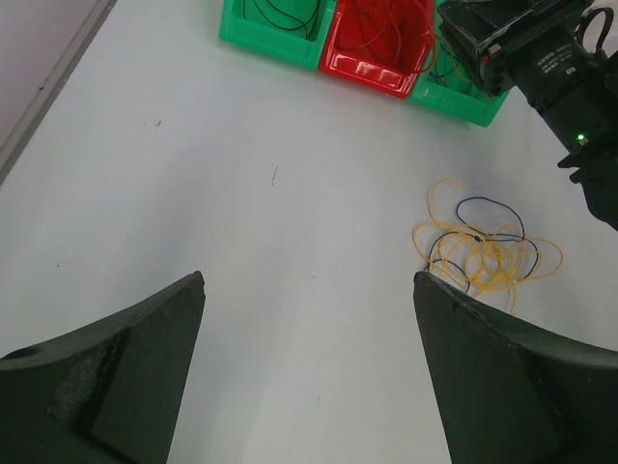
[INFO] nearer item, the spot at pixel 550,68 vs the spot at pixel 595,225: spot at pixel 550,68
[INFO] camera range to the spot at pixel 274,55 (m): 0.45
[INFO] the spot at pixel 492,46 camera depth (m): 0.35
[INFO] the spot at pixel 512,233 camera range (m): 0.50
